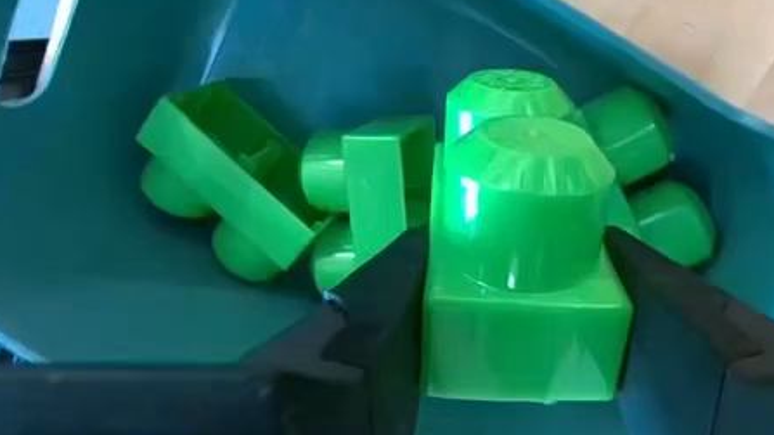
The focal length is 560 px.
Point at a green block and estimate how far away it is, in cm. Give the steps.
Position in the image: (220, 172)
Endpoints: (153, 109), (304, 249)
Size in pixels = √((304 − 153)² + (249 − 109)²) = 206 px
Actual size ≈ 6.3 cm
Depth = focal length × actual size / size in pixels = 560 × 6.3 / 206 = 17.1 cm
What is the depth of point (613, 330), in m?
0.083
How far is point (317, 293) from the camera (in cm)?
20.2
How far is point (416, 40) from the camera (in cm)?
18.4
